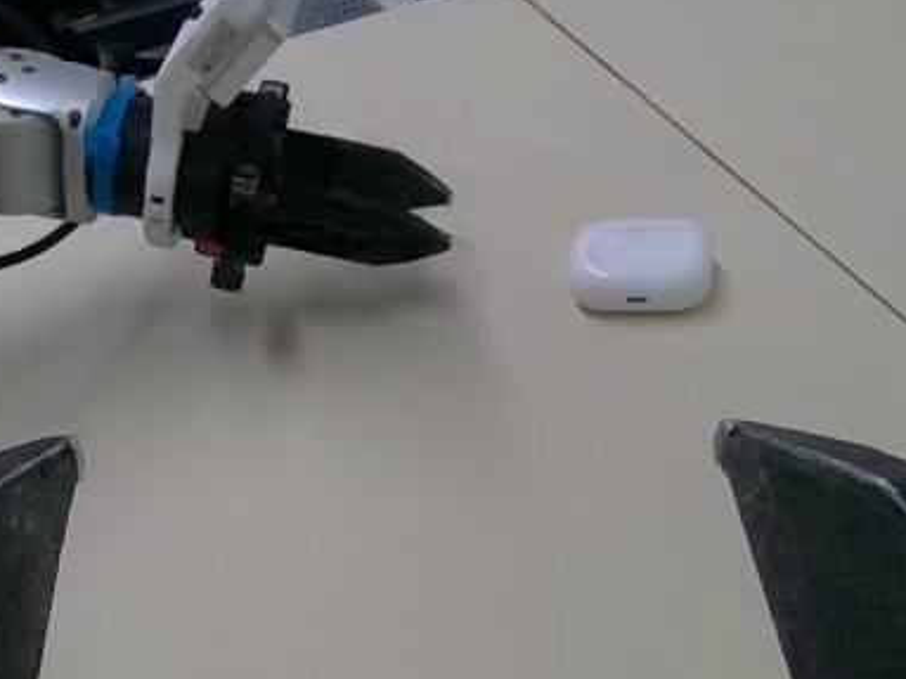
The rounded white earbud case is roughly 5.2 cm across.
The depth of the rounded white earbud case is 35.1 cm.
